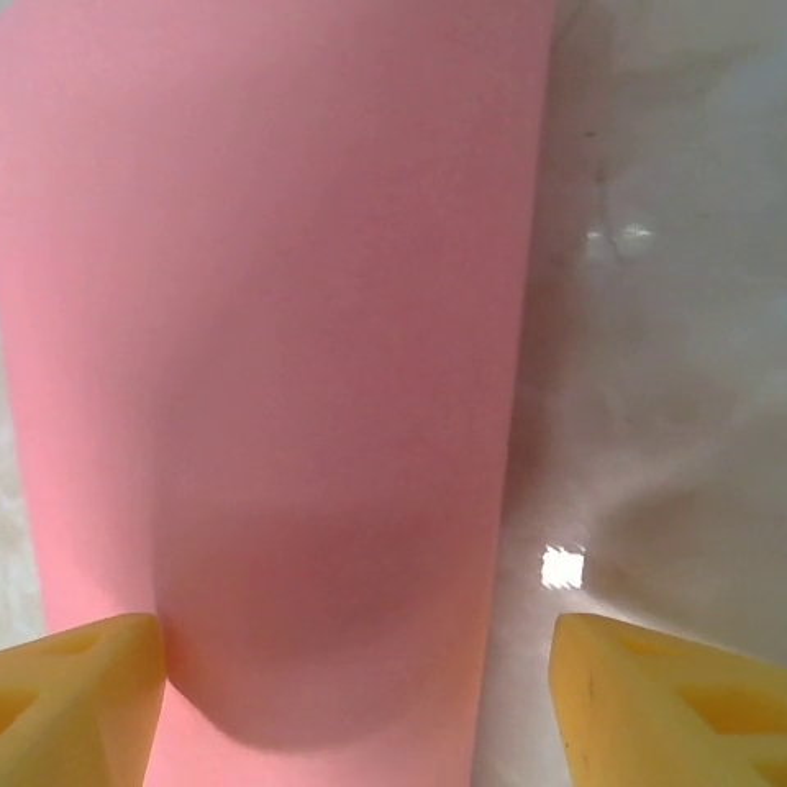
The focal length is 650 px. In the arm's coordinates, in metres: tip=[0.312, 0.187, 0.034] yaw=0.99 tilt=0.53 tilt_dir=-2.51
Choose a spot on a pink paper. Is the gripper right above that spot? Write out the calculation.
Pink paper: at (258, 205)
Spot straight below the gripper: (362, 639)
Gap right in the image ≈ -0.013 m
Gap up in the image ≈ 0.061 m
Image right, in the arm's axes = (cos(yaw), sin(yaw)) = (cos(0.99), sin(0.99)) = (0.549, 0.836)
Image up, in the arm's axes = (-sin(yaw), cos(yaw)) = (-0.836, 0.549)
Move = gap right * image right + gap up * image up = -0.013 * (0.549, 0.836) + 0.061 * (-0.836, 0.549) = (-0.058, 0.023) m
Target = tip + move = (0.312, 0.187) + (-0.058, 0.023) = (0.254, 0.210) m
Distance to move = sqrt((-0.058)^2 + 0.023^2) = 0.062 m
Lined up (within 0.02 m)? 0.062 >= 0.02, so no
